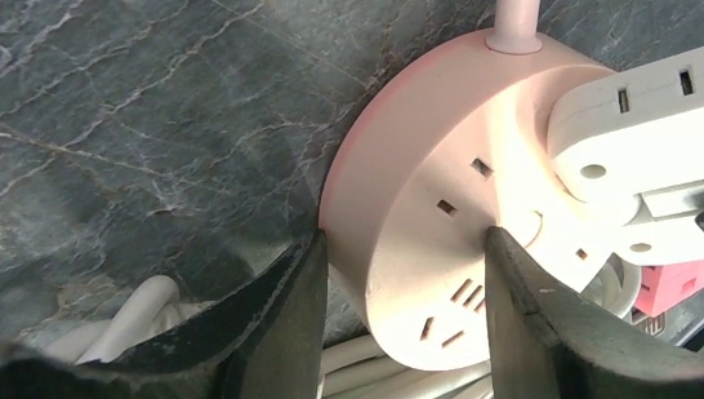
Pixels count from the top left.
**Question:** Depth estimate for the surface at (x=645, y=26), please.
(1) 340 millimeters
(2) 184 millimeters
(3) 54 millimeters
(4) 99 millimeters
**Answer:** 2

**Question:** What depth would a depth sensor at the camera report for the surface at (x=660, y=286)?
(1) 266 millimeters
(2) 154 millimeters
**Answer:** 1

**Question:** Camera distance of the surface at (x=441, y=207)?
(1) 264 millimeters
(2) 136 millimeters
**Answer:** 2

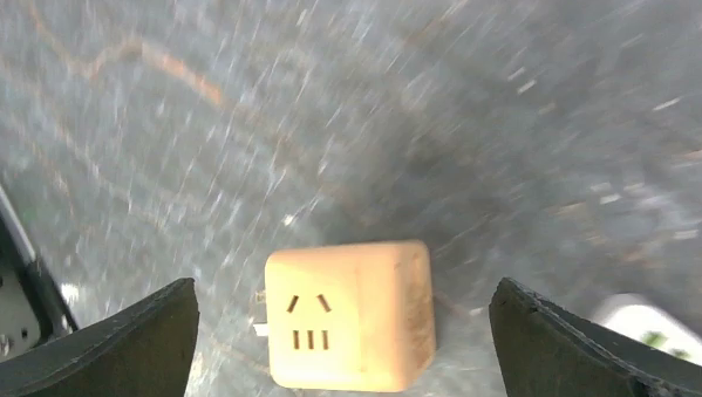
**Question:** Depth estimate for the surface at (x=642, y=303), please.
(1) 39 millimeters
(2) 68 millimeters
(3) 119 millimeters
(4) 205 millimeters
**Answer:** 4

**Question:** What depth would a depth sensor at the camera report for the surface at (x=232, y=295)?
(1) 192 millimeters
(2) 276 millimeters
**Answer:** 2

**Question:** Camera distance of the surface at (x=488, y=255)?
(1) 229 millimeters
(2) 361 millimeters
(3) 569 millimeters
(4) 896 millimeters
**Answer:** 1

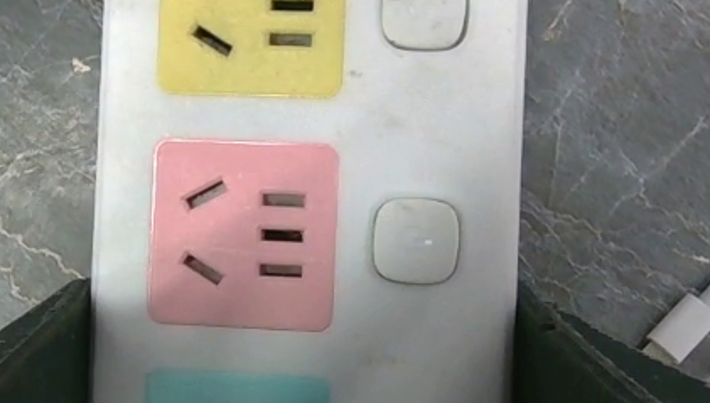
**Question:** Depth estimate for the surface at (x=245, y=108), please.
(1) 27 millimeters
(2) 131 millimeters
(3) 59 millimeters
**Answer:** 2

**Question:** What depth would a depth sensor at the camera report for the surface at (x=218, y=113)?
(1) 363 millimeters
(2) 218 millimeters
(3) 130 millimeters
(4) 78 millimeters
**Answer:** 3

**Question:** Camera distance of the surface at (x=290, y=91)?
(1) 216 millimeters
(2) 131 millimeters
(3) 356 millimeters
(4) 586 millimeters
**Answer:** 2

